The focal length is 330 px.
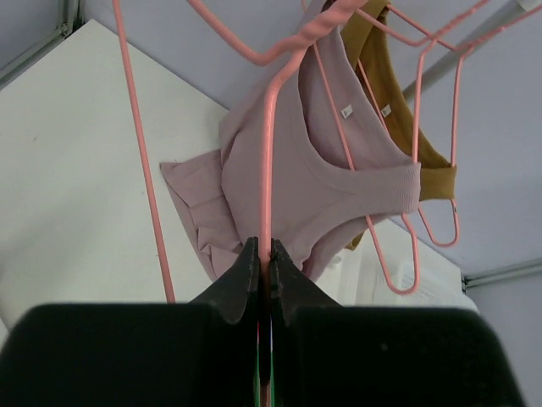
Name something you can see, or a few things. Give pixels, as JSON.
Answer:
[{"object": "pink hanger", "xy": [267, 153]}]

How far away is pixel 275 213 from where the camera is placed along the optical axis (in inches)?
18.54

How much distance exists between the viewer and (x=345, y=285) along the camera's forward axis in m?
0.700

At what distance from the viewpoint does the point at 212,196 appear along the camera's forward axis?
0.608m

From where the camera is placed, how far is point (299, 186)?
1.393ft

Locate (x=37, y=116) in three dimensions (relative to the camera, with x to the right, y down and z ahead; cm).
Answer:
(-36.4, -13.9, 50.5)

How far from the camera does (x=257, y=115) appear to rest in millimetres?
525

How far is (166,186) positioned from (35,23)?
347 millimetres

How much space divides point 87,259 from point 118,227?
65 millimetres

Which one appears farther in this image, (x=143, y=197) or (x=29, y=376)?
(x=143, y=197)

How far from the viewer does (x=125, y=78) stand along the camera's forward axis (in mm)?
619

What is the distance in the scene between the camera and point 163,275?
495 millimetres

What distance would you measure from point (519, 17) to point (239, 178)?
1.340 ft

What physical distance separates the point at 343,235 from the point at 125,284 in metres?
0.319

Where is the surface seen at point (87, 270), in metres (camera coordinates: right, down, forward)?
(-0.257, 0.090, 0.456)

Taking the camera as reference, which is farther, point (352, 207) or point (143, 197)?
point (143, 197)

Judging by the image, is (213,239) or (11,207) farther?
(213,239)

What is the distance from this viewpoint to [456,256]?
3.094ft
